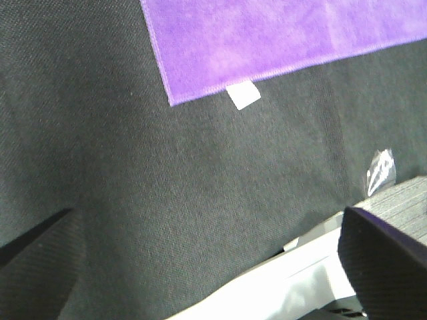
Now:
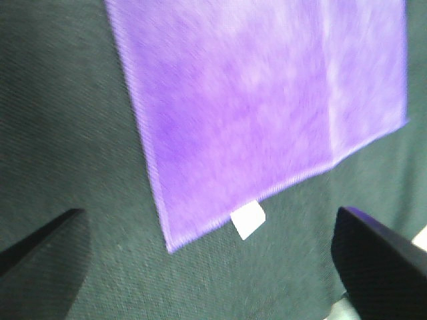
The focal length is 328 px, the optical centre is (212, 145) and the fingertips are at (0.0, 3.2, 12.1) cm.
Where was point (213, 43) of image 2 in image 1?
out of view
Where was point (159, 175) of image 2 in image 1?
[157, 42]
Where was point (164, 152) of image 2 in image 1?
[161, 25]
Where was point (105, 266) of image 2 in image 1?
[120, 105]
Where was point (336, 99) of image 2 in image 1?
out of view
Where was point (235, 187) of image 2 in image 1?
[229, 64]
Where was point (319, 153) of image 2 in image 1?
[317, 44]
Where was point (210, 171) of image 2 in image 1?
[204, 47]
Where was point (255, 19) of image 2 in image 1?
out of view
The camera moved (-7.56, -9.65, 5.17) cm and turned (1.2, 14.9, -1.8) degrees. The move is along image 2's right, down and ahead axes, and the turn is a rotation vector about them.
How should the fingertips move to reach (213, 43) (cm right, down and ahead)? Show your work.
Match in image 1: out of view, so can't triangulate
Depth ≈ 20.9 cm
Right of the camera = (x - centre x) × depth / focal length = (213 - 212) × 20.9 / 328 = 0.1 cm
Down from the camera = (y - centre y) × depth / focal length = (43 - 145) × 20.9 / 328 = -6.5 cm
From the fingertips = (right, down, depth) - fingertips = (0.1, -6.5, 20.9) - (0.0, 3.2, 12.1) = (0.1, -9.7, 8.8) cm
Between the fingers? no
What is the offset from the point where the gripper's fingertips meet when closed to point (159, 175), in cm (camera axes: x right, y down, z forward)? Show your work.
Match in image 1: (157, 42)
Lens distortion: small
With the camera's turn undone = (157, 42) rotated by (-1.2, -14.9, 1.8) degrees = (67, 38)
Disparity in y = 38 - 175 = -137 px
Pixels from centre = 38 - 145 = -107 px
Depth = (focal length × move down - pixels from centre × move ahead) / disparity = (328 × (-9.65) - (-107) × 5.17) / (-137) = (-3165.2 - (-553.19)) / (-137) = -2612.01 / (-137) = 19.1 cm
Right of the camera = (x - centre x) × depth / focal length = (159 - 212) × 19.1 / 328 = -3.1 cm
Down from the camera = (y - centre y) × depth / focal length = (175 - 145) × 19.1 / 328 = 1.7 cm
From the fingertips = (right, down, depth) - fingertips = (-3.1, 1.7, 19.1) - (0.0, 3.2, 12.1) = (-3.1, -1.5, 7.0) cm
Between the fingers? no
